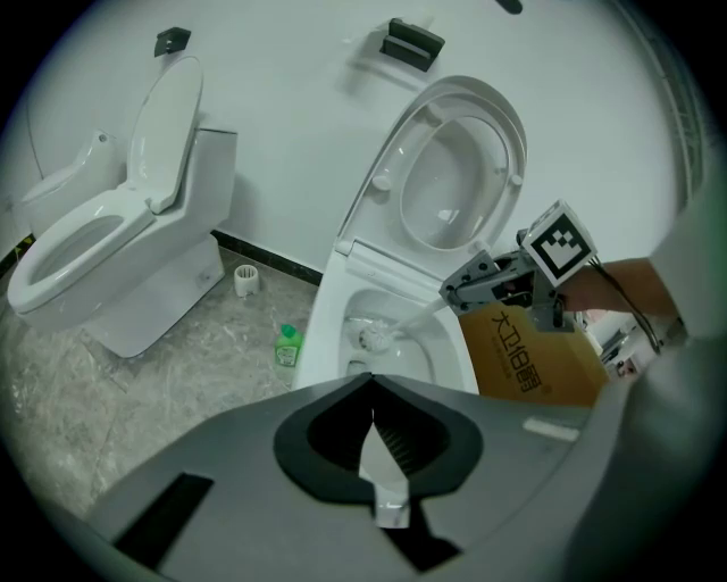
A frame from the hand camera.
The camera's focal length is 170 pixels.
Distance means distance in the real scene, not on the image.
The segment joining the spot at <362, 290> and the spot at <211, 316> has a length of 25 inches.
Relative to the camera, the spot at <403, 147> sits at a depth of 11 inches.
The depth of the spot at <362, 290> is 14 inches.
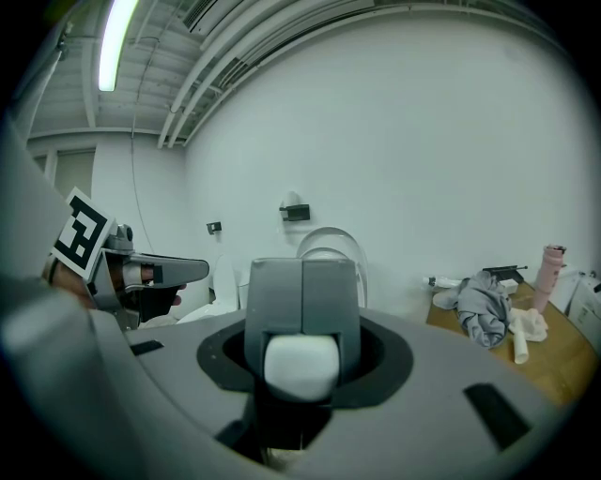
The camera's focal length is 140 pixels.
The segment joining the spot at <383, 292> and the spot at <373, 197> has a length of 21 inches.
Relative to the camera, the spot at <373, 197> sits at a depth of 27 inches.
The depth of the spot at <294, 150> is 35 inches.
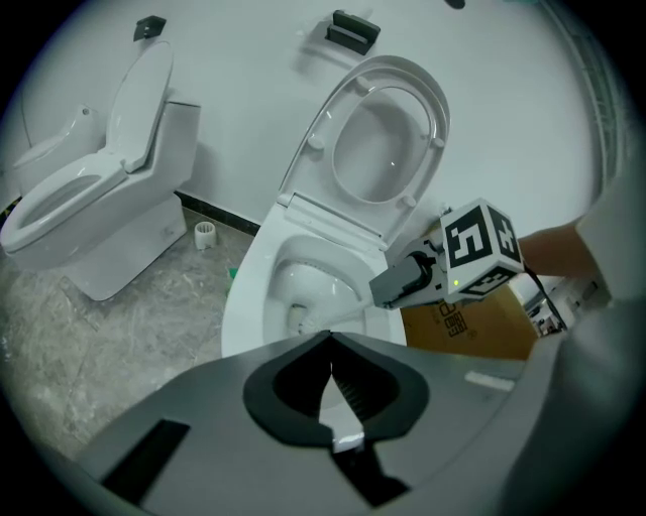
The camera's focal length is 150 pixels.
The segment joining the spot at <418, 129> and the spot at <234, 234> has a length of 38 inches.
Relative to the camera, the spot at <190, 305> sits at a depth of 18 inches.
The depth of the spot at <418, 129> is 13 inches.
